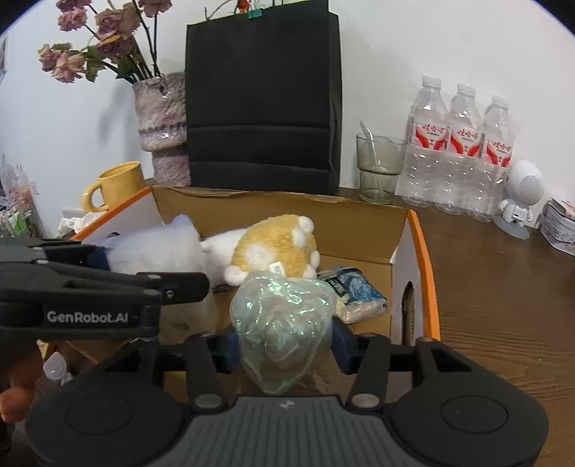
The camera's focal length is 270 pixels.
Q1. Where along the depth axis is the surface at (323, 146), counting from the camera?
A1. 35.2 cm

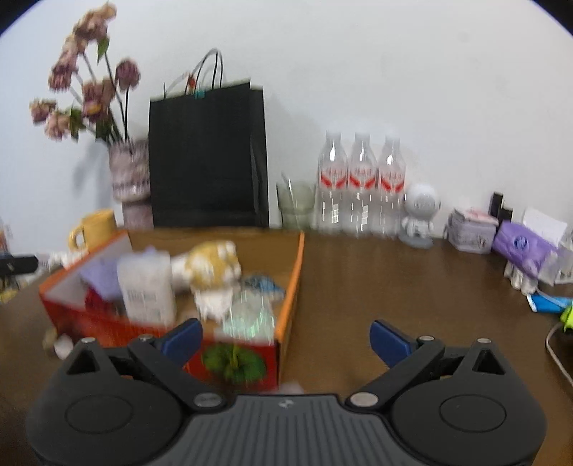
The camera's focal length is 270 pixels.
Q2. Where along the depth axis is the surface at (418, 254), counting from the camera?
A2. 49.8 cm

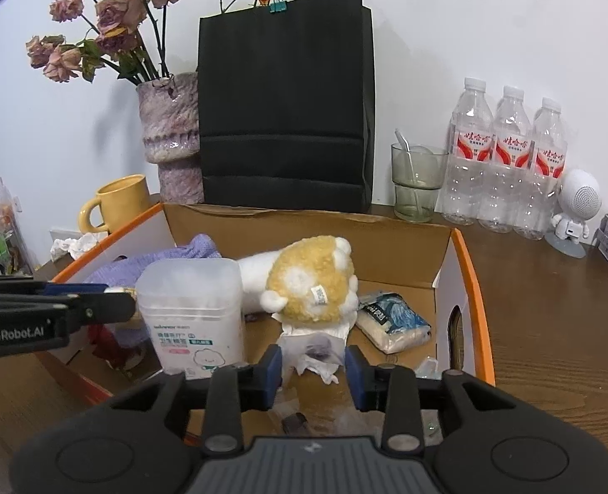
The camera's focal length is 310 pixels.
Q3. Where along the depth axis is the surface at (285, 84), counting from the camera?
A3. 37.3 cm

